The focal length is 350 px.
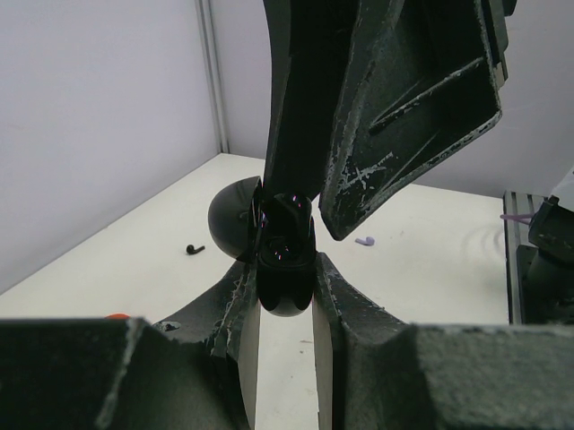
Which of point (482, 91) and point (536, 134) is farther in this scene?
point (536, 134)

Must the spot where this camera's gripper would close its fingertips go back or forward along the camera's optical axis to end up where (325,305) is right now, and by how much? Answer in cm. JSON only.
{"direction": "back", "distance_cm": 5.9}

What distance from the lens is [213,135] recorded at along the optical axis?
0.98 m

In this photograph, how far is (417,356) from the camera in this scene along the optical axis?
0.03 metres

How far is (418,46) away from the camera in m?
0.12

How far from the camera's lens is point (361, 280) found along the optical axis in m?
0.54

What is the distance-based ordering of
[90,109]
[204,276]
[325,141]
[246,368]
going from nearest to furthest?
[246,368]
[325,141]
[204,276]
[90,109]

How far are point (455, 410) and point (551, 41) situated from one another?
2.598ft

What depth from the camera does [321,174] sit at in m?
0.15

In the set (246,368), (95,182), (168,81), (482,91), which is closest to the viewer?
(246,368)

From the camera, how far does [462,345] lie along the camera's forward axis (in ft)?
0.11

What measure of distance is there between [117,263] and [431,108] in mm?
592

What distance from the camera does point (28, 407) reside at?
3.0 centimetres

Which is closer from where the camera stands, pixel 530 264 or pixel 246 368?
pixel 246 368

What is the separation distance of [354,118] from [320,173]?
0.04 m

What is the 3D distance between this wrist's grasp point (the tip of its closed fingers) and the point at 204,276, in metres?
0.44

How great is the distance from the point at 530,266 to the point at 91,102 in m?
0.77

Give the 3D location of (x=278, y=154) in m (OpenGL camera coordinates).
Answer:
(-0.003, 0.025, -0.137)

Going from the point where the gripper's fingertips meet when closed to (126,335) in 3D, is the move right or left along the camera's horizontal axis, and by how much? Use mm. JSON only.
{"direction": "left", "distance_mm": 17}

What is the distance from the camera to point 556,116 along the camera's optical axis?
653 millimetres

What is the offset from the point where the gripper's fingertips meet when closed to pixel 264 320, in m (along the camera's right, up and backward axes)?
(-0.032, -0.121, -0.331)

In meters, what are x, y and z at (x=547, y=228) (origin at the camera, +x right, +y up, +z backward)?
(0.325, -0.013, -0.434)

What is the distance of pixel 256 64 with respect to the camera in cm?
85.8

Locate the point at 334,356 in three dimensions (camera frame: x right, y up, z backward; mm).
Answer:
(9, -26, -66)

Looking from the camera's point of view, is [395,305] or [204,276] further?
[204,276]

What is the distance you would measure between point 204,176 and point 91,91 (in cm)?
31.0

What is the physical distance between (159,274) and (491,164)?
696mm
